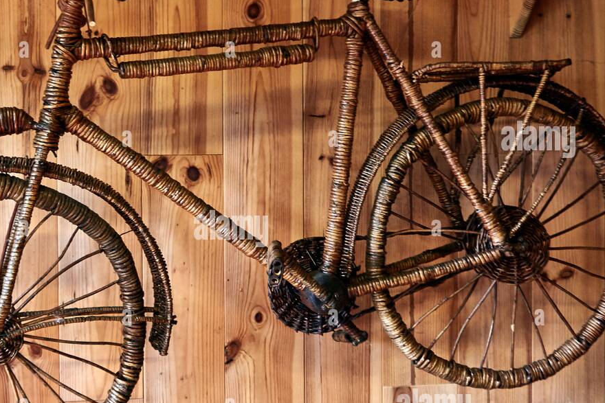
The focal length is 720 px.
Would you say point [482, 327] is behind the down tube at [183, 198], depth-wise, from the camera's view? Yep.
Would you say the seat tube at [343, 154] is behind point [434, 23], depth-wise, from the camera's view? Nope.
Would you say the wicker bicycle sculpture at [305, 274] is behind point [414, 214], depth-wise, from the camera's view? Nope.
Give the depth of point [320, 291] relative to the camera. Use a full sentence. The estimated depth of point [320, 291] from the camera is 0.822 meters.
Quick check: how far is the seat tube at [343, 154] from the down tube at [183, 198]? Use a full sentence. The estimated distance from the down tube at [183, 198] to the seat tube at [343, 154] is 0.191 meters.
